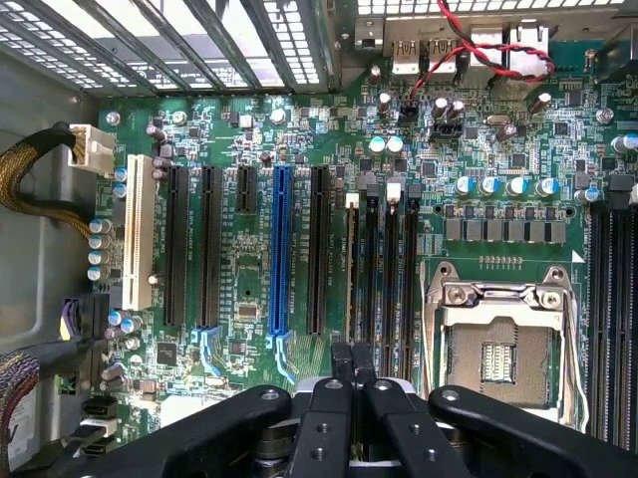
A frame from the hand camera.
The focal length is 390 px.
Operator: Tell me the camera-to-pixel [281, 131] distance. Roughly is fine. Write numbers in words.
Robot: twenty-two centimetres
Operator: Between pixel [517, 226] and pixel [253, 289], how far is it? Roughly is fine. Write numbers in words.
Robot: fourteen centimetres
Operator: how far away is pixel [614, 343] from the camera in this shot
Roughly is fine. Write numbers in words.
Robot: nineteen centimetres
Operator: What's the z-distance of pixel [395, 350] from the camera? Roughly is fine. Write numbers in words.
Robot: twenty-one centimetres
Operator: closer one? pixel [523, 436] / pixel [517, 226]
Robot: pixel [523, 436]
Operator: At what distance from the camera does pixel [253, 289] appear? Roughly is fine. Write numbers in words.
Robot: twenty-two centimetres
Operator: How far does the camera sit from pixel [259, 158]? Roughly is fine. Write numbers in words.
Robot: twenty-two centimetres
